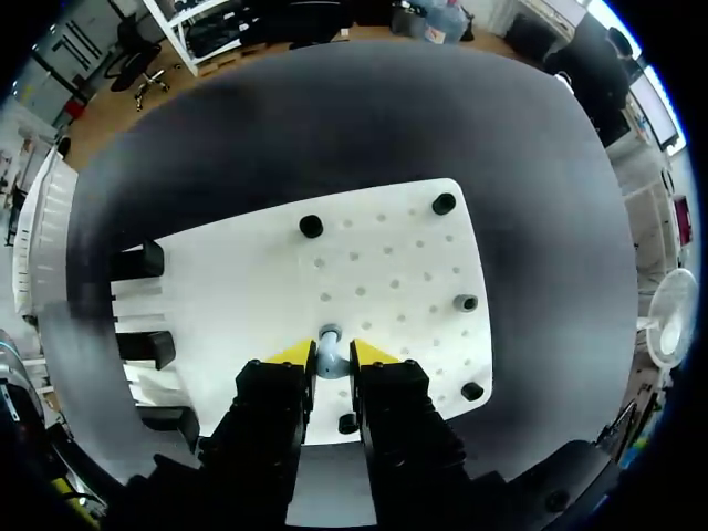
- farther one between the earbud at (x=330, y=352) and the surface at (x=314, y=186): surface at (x=314, y=186)
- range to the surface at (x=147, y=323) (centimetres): 13.1
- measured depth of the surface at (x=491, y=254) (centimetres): 13.7
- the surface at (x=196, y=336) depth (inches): 5.1
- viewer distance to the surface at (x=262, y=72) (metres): 0.168
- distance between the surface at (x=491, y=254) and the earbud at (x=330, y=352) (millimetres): 123
